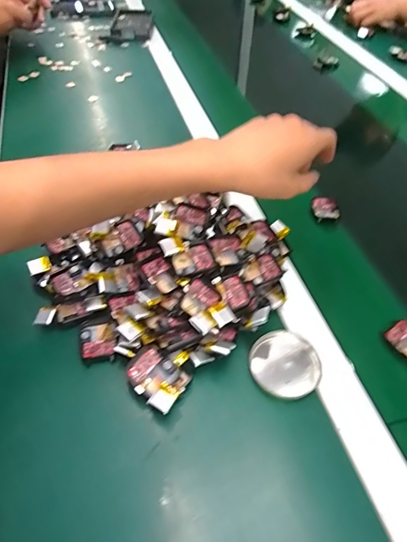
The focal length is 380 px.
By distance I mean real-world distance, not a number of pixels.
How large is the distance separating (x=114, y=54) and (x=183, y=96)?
0.18 meters

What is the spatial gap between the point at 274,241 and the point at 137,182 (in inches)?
7.76

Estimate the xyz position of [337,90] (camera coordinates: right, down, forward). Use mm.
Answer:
(435, -588, 1251)

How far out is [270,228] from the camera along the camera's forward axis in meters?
0.44

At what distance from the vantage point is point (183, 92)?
0.92 metres

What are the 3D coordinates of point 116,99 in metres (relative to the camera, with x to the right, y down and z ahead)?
(-0.165, -0.325, 0.730)

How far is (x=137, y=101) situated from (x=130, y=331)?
21.97 inches

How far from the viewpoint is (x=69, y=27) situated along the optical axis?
89.3cm

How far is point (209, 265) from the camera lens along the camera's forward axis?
0.37 metres

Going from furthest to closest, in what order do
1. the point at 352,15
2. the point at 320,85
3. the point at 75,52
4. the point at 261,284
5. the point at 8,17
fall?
the point at 320,85, the point at 352,15, the point at 75,52, the point at 8,17, the point at 261,284

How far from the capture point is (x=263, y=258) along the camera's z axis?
0.41 meters

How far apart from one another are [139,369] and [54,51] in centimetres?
78.8

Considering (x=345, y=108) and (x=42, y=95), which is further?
(x=345, y=108)

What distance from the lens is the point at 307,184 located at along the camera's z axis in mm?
371

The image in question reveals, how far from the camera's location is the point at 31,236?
0.30m

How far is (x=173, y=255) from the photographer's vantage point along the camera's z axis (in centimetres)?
38.1

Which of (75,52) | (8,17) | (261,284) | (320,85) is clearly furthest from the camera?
(320,85)

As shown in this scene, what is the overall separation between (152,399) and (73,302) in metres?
0.14

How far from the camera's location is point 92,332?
0.38m

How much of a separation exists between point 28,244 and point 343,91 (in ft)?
4.08

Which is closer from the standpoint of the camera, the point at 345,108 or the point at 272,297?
the point at 272,297

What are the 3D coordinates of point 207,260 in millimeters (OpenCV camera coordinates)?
(4, -10, 372)

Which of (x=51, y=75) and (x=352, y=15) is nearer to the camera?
(x=51, y=75)
